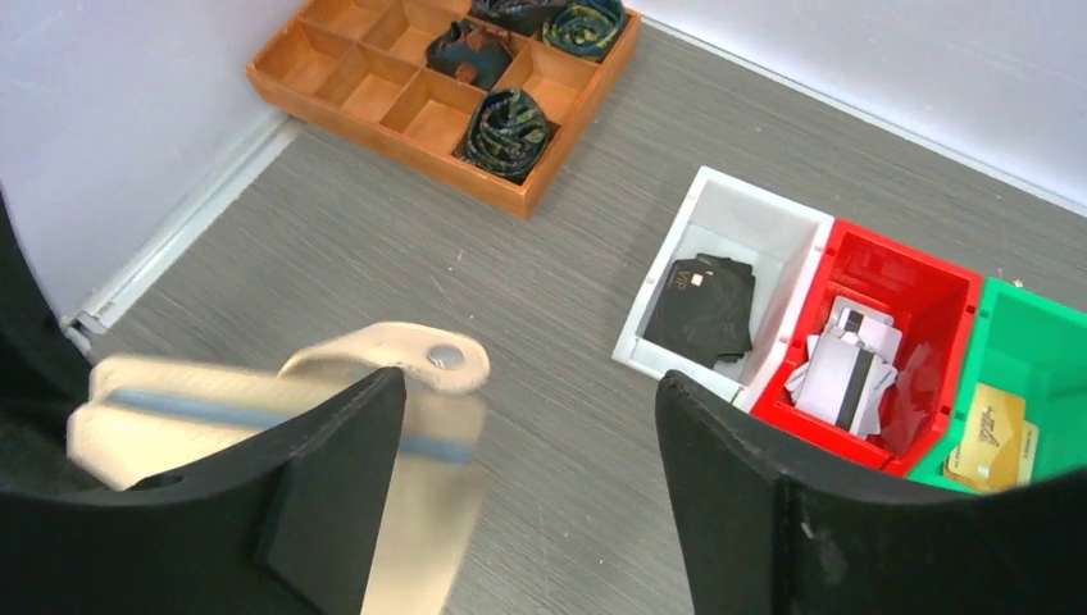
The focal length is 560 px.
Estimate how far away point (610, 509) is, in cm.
45.8
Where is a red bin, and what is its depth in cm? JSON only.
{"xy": [885, 274], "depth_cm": 47.5}
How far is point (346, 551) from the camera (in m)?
0.105
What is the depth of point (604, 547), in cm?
44.7
